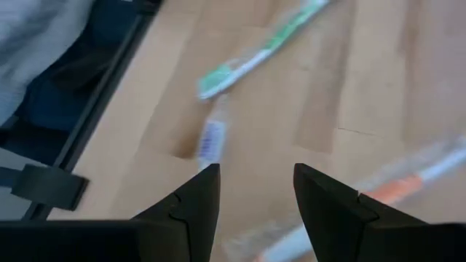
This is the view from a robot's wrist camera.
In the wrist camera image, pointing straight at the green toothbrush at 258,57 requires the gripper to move up.
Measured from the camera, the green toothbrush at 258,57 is 0.196 metres away.
